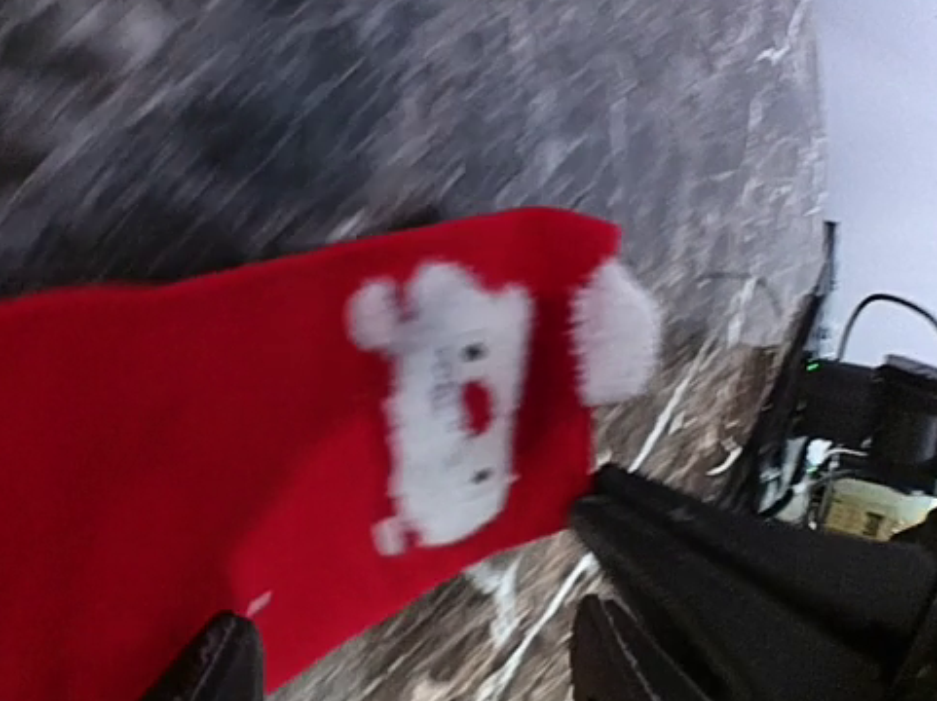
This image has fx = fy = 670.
To get the red sock over to the small white tuft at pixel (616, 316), would it have to go right or left in the image? Right
Is the red sock a place that the small white tuft reaches by moving closer to the camera or farther from the camera? Closer
If the red sock were slid to the small white tuft, which way would it move in the image, down or up? Up
